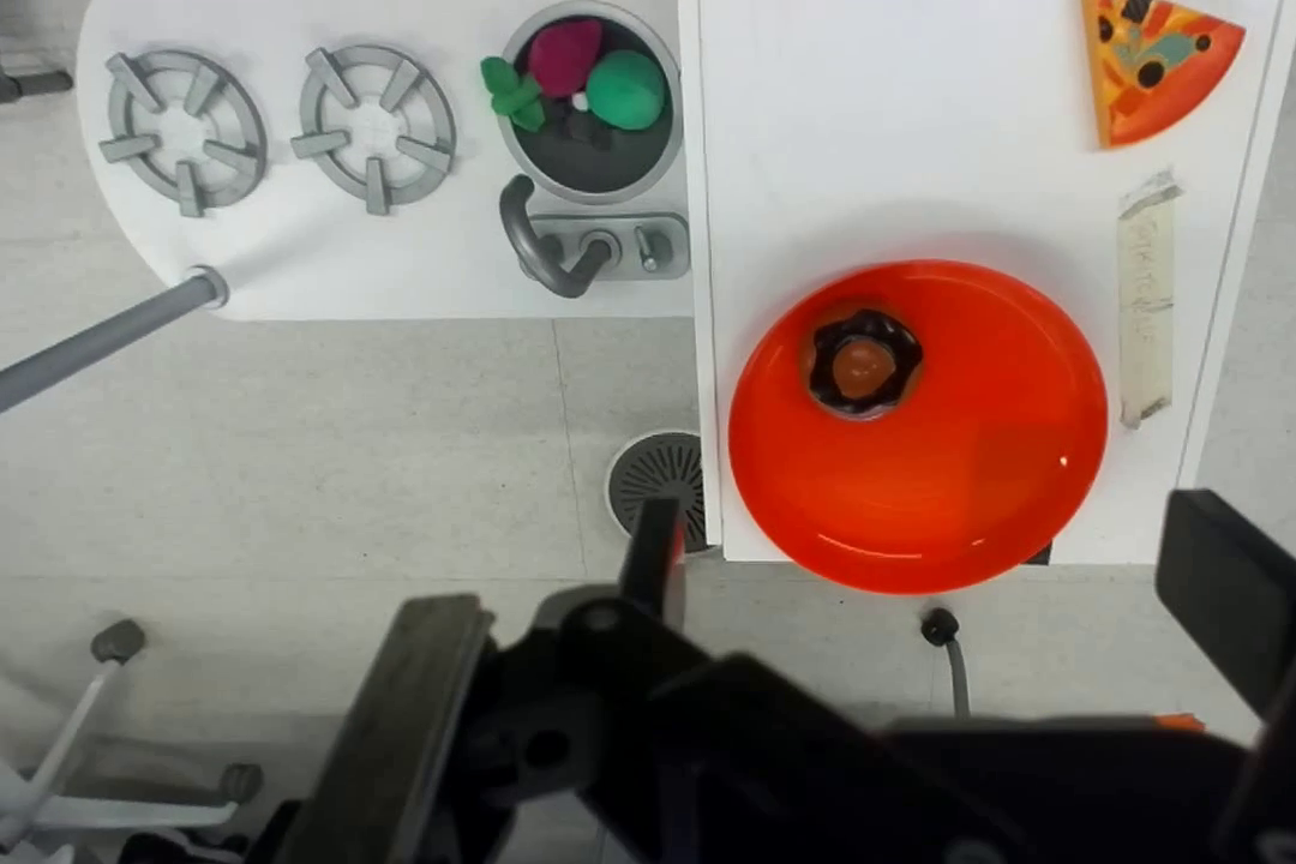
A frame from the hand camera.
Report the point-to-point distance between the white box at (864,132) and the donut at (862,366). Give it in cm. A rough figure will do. 11 cm
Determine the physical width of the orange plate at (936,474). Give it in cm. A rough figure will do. 18 cm
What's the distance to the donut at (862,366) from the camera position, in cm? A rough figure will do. 42 cm
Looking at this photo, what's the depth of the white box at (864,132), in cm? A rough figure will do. 40 cm
